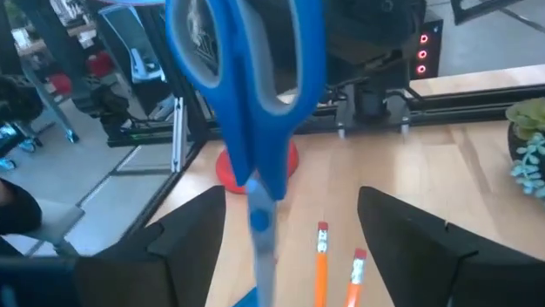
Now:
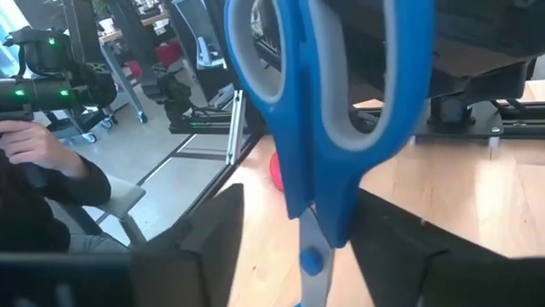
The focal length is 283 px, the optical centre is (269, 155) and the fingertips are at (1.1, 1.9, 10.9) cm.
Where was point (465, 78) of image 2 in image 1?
[361, 67]
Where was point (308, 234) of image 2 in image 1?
[255, 199]
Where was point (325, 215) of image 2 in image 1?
[266, 176]
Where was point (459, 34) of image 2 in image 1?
[347, 29]
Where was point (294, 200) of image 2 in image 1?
[240, 168]
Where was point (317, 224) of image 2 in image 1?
[261, 186]
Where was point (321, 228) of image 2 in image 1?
[264, 187]
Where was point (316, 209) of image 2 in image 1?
[259, 173]
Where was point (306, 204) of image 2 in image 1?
[249, 171]
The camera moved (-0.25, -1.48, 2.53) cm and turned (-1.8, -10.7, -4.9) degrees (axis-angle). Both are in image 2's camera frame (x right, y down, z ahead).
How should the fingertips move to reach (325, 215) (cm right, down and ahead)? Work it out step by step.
Match in image 1: (266, 176)
Lens distortion: small
Without the rotation = (266, 176) rotated by (1.8, 10.7, 4.9) degrees = (318, 169)
Disparity in y = 169 - 215 = -46 px
Pixels from centre = 169 - 155 = 14 px
Depth = (focal length × move down - pixels from centre × move ahead) / disparity = (283 × (-1.48) - 14 × 2.53) / (-46) = (-418.84 - 35.42) / (-46) = -454.26 / (-46) = 9.9 cm
Right of the camera = (x - centre x) × depth / focal length = (325 - 269) × 9.9 / 283 = 2.0 cm
Down from the camera = (y - centre y) × depth / focal length = (215 - 155) × 9.9 / 283 = 2.1 cm
From the fingertips = (right, down, depth) - fingertips = (2.0, 2.1, 9.9) - (1.1, 1.9, 10.9) = (0.9, 0.2, -1.0) cm
Between the fingers? yes
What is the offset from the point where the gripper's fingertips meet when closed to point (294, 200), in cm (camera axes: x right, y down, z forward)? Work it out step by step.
Match in image 1: (240, 168)
Lens distortion: small
Without the rotation = (240, 168) rotated by (1.8, 10.7, 4.9) degrees = (292, 159)
Disparity in y = 159 - 200 = -41 px
Pixels from centre = 159 - 155 = 4 px
Depth = (focal length × move down - pixels from centre × move ahead) / disparity = (283 × (-1.48) - 4 × 2.53) / (-41) = (-418.84 - 10.12) / (-41) = -428.96 / (-41) = 10.5 cm
Right of the camera = (x - centre x) × depth / focal length = (294 - 269) × 10.5 / 283 = 0.9 cm
Down from the camera = (y - centre y) × depth / focal length = (200 - 155) × 10.5 / 283 = 1.7 cm
From the fingertips = (right, down, depth) - fingertips = (0.9, 1.7, 10.5) - (1.1, 1.9, 10.9) = (-0.2, -0.2, -0.4) cm
Between the fingers? yes
